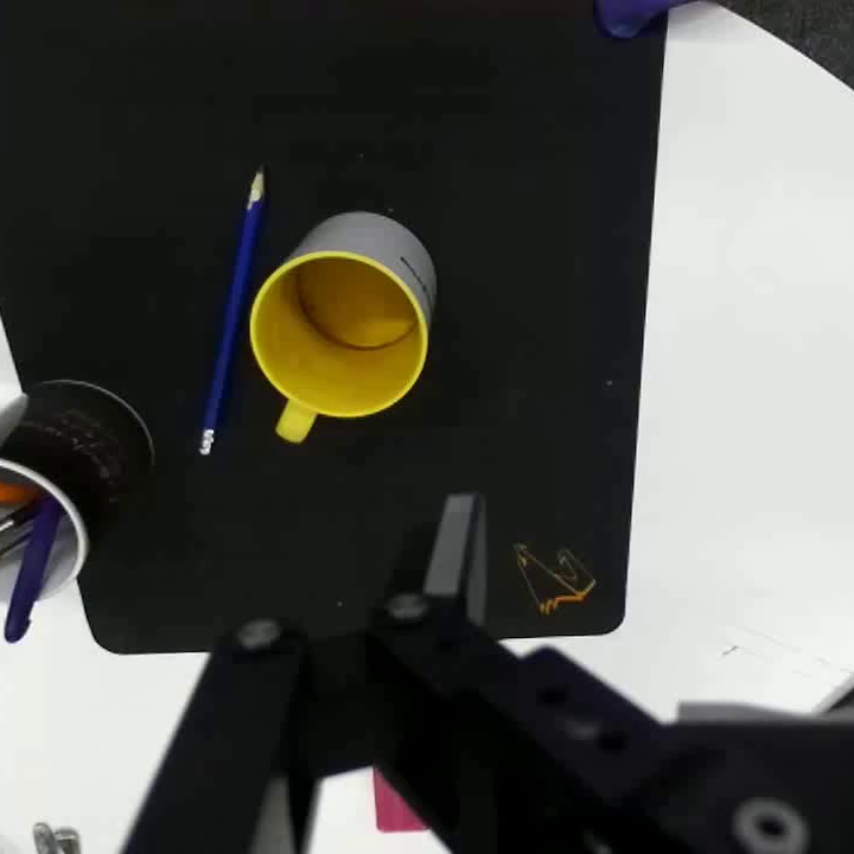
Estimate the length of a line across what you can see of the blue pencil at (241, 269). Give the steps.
Actual size ≈ 17.9 cm
Edge pixels: (205, 455), (262, 169)
Apparent size = √((262 − 205)² + (455 − 169)²) = 292 px
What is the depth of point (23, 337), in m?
0.47
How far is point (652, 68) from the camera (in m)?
0.43
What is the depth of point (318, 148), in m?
0.44
